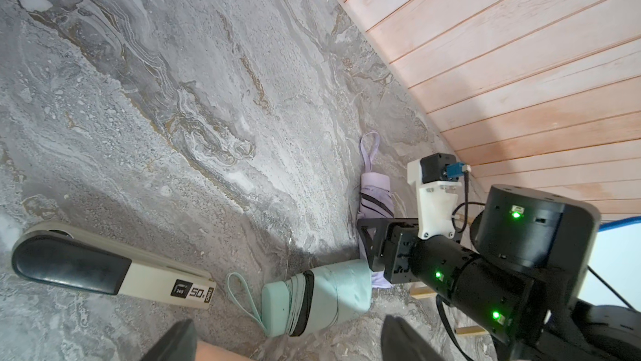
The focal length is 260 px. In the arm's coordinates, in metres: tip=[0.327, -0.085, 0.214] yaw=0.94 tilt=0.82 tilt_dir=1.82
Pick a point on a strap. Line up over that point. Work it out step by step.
Strap: pixel (234, 274)
Spot straight below the gripper: (174, 260)
Error right in the picture ≈ 0.065 m
Error up in the picture ≈ -0.022 m
Picture right, in the arm's axes = (cos(yaw), sin(yaw)) = (cos(0.94), sin(0.94)) = (0.590, 0.808)
Picture up, in the arm's axes = (-sin(yaw), cos(yaw)) = (-0.808, 0.590)
Move = error right × picture right + error up × picture up = 0.065 × (0.590, 0.808) + (-0.022) × (-0.808, 0.590) = (0.056, 0.040) m
Goal = tip + move = (0.327, -0.085) + (0.056, 0.040) = (0.383, -0.045) m
Length of the move = √(0.056² + 0.040²) = 0.069 m
Lined up already (within 0.02 m)? 0.069 ≥ 0.02, so no
